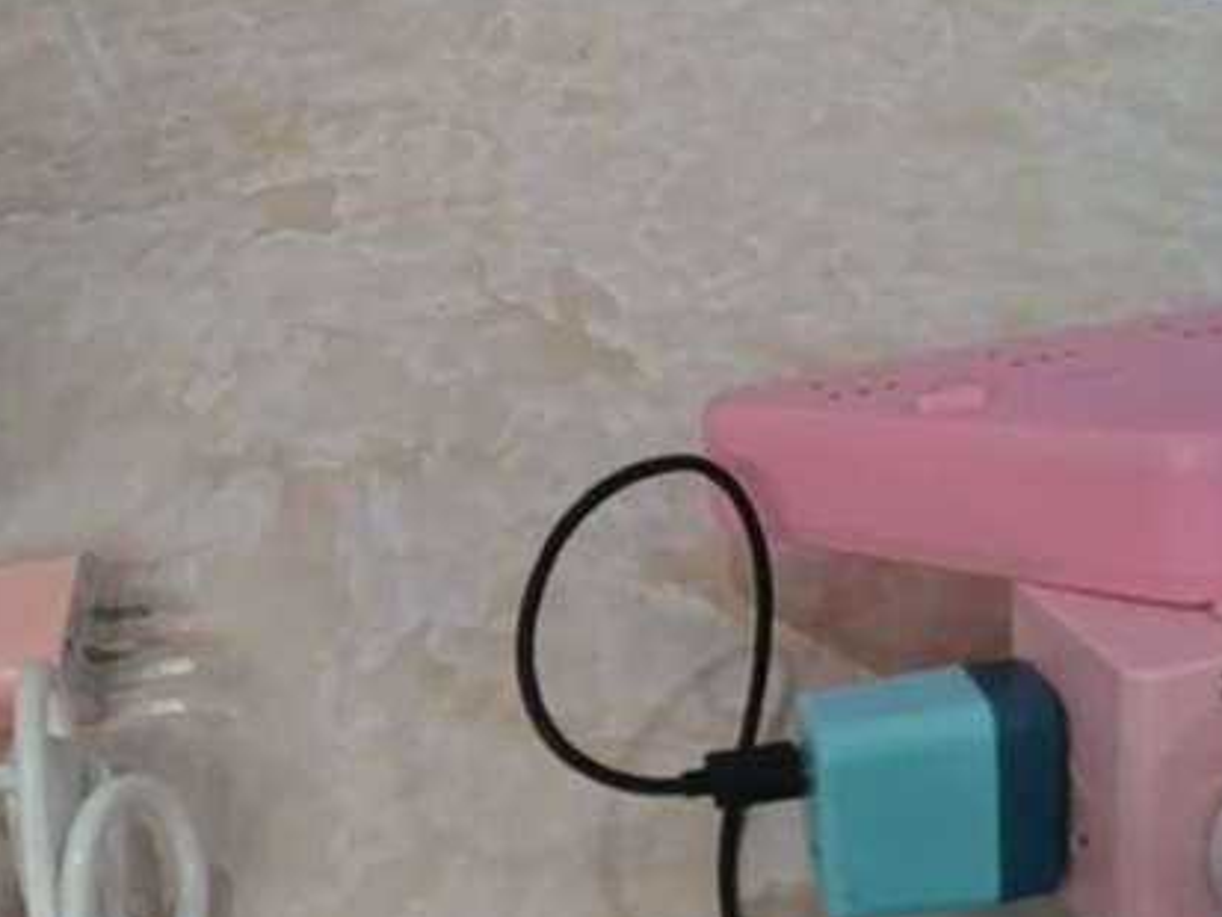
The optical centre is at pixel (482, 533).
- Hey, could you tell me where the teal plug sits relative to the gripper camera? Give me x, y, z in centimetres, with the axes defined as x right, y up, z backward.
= (7.9, -4.1, -25.7)
